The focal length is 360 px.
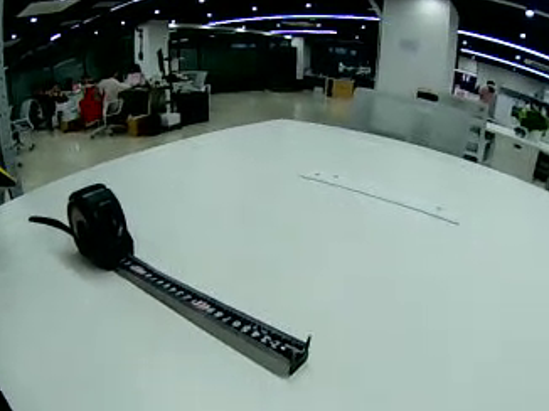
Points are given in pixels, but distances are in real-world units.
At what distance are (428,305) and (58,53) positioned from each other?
717.8 cm

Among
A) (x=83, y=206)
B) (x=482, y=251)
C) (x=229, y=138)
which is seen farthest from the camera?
(x=229, y=138)

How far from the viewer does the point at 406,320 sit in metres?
0.306

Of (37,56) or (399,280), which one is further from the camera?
(37,56)

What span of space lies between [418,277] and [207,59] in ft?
21.925

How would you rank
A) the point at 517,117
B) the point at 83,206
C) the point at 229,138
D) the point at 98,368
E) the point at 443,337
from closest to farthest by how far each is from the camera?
the point at 98,368, the point at 443,337, the point at 83,206, the point at 229,138, the point at 517,117

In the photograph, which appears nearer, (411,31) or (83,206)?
(83,206)

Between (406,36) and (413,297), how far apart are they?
258.66 inches

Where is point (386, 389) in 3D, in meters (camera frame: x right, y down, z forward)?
(0.086, 0.133, 0.230)

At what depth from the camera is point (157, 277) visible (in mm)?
344

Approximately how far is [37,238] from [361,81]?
21.947 feet

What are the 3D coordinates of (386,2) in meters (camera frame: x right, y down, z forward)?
(2.007, -3.879, 5.602)

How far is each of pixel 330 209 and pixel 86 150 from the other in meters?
4.472

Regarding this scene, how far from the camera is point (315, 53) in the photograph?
6583mm

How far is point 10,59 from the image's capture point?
4.804 m

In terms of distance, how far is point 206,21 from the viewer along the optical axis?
627.6 centimetres

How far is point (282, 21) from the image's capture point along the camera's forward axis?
6393 millimetres

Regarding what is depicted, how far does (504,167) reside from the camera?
2614 mm

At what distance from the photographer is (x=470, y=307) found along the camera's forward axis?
1.076 ft

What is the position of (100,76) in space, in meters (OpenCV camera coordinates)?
(-3.100, -2.566, 5.764)

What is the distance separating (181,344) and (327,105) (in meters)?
6.307

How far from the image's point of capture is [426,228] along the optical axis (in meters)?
0.504

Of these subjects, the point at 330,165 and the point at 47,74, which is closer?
the point at 330,165
